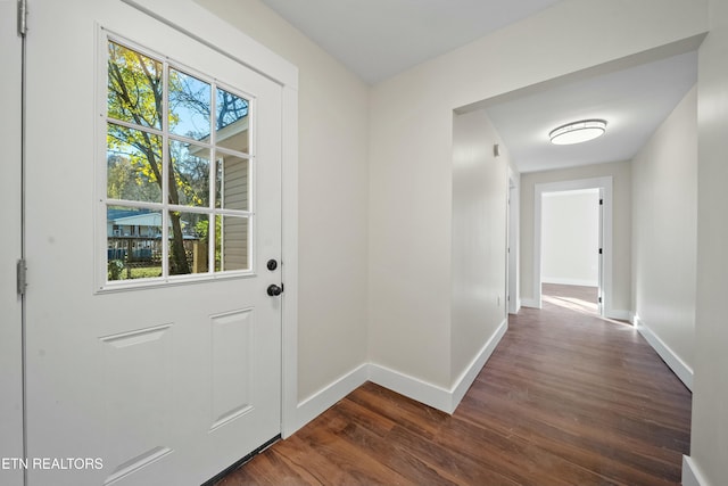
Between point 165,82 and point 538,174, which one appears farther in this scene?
point 538,174

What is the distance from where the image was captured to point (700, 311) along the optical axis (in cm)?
117

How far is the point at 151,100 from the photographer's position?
1.08 m

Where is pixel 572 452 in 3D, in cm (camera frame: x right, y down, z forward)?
(114, 115, 145)

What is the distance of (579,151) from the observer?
3557 millimetres

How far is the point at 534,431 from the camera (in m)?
1.61

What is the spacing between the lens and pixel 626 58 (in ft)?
4.11

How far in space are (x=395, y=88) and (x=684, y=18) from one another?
145 centimetres

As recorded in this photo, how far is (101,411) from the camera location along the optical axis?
0.95 meters

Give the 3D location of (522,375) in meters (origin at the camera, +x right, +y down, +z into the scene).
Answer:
(1.39, 1.15, 2.32)

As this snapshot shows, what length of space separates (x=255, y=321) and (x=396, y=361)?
1.16 metres

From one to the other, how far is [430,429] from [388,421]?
0.26 meters

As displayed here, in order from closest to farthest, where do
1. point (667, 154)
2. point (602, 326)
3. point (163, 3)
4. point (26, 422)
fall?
point (26, 422) → point (163, 3) → point (667, 154) → point (602, 326)

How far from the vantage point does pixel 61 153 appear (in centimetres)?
87

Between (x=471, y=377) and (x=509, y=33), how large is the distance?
2374 millimetres

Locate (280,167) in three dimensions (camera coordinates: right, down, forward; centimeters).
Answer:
(-47, -42, 149)

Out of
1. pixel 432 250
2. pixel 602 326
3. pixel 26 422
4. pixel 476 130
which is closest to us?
pixel 26 422

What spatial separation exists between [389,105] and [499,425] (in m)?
2.33

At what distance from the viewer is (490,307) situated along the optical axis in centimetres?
282

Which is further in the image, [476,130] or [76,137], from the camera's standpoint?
[476,130]

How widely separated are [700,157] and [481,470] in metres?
1.79

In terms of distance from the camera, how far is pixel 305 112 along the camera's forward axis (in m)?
1.64
